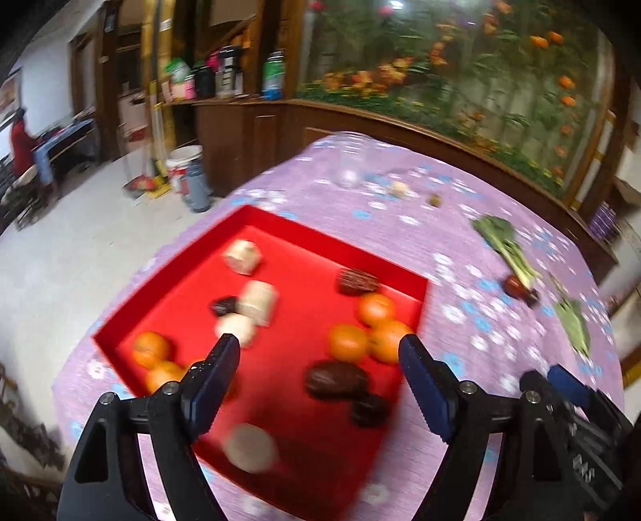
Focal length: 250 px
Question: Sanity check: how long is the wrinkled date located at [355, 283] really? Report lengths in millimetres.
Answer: about 40 mm

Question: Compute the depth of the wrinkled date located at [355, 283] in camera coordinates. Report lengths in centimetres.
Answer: about 23.4 cm

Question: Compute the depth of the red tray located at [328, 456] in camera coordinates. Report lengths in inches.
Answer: about 5.6 in

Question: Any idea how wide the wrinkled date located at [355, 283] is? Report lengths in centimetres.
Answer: about 2.5 cm

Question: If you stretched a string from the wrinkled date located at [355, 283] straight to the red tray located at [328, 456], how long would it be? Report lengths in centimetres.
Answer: about 15.7 cm

